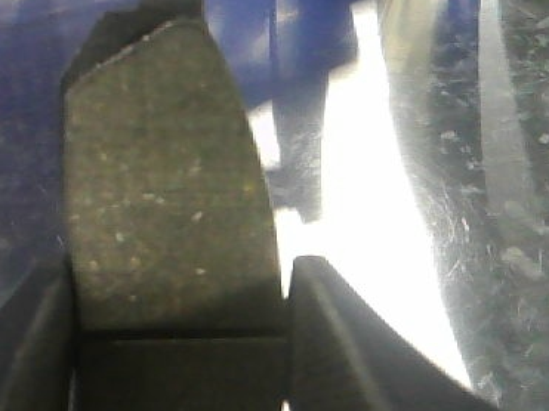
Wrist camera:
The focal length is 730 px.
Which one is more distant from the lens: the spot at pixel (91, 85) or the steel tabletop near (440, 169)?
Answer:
The steel tabletop near (440, 169)
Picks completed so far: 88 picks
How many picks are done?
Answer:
88 picks are done so far.
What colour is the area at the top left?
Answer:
The area at the top left is blue.
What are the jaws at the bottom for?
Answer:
gripping and holding objects
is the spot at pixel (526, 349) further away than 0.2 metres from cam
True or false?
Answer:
True
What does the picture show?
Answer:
A blurry close-up shows dark gripper parts and a speckled brownish piece in front of a shiny, scratched surface with bright glare.
